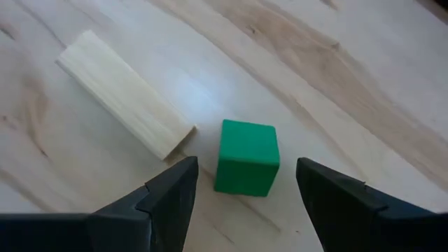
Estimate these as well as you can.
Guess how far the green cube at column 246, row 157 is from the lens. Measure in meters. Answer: 0.110 m.
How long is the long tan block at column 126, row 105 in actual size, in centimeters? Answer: 8.2 cm.
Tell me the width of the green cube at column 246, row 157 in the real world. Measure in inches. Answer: 1.2 in.
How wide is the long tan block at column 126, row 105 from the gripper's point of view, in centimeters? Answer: 2.5 cm.
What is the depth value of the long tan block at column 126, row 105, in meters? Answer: 0.122 m.
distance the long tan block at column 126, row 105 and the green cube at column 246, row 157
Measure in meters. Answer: 0.070 m.
